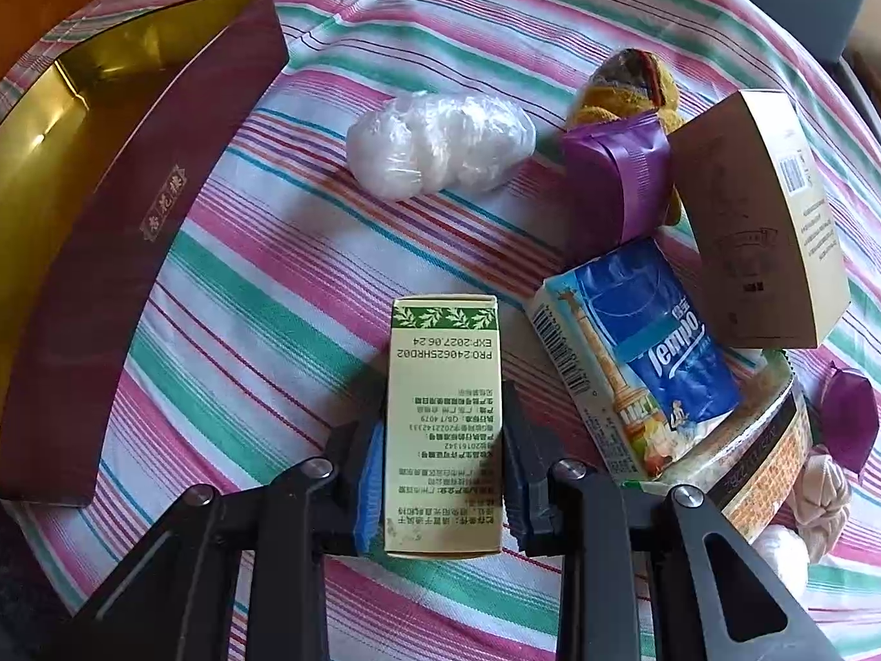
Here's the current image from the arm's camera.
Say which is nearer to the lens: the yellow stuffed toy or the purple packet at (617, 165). purple packet
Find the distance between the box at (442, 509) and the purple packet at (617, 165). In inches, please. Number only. 4.5
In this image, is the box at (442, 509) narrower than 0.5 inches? No.
